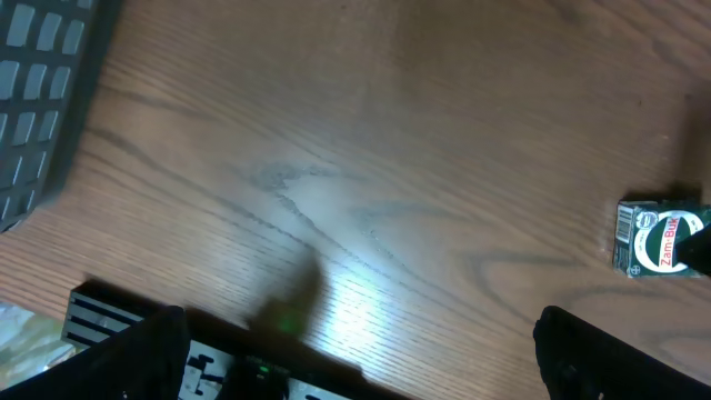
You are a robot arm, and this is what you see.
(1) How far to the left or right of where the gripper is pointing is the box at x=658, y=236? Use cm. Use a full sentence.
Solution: Centering the tool tip on the box at x=658, y=236 calls for a sideways translation of 25.4 cm right.
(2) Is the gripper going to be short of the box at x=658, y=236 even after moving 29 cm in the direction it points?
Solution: no
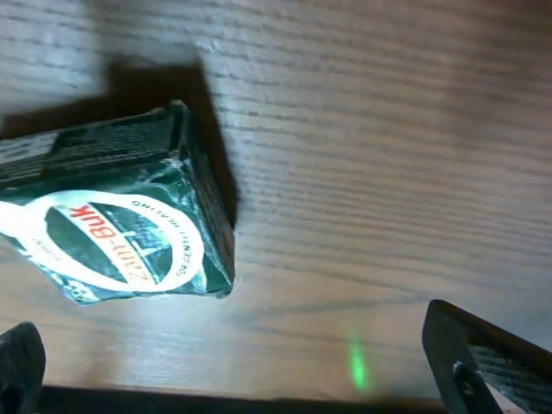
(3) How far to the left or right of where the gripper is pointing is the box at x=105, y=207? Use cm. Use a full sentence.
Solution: Centering the tool tip on the box at x=105, y=207 calls for a sideways translation of 3.0 cm left.
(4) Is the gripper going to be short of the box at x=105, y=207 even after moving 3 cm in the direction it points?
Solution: no
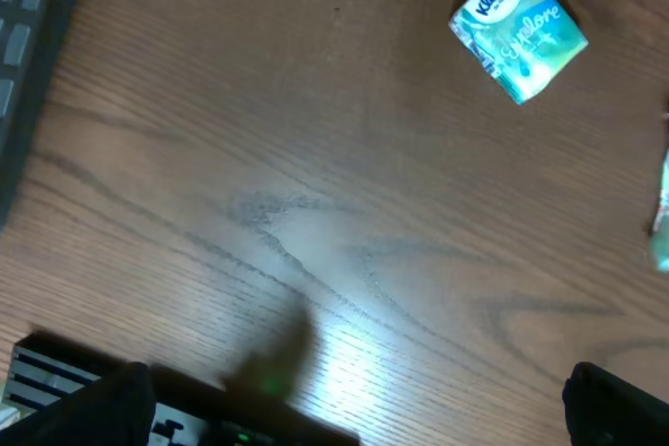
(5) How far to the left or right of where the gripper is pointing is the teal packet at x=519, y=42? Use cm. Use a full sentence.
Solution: Centering the tool tip on the teal packet at x=519, y=42 calls for a sideways translation of 10.6 cm right.
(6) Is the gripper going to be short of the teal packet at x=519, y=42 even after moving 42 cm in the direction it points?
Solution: no
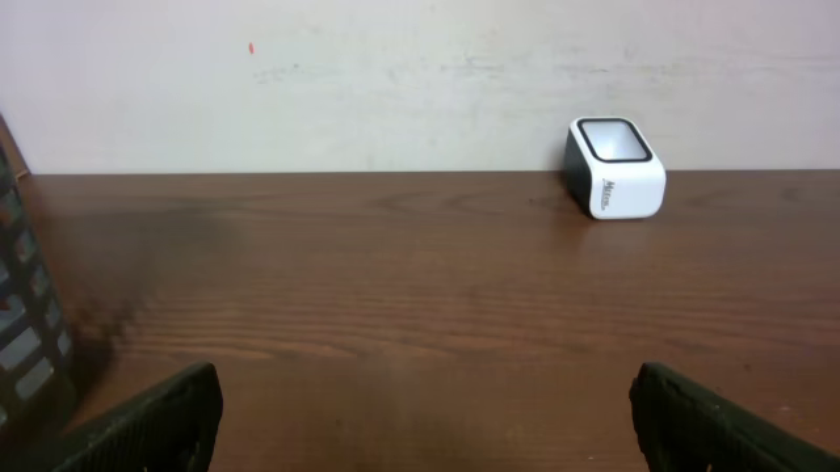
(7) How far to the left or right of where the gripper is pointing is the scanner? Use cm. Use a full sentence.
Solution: Centering the tool tip on the scanner calls for a sideways translation of 21.0 cm right.
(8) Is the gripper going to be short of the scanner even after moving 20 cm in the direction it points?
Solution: yes
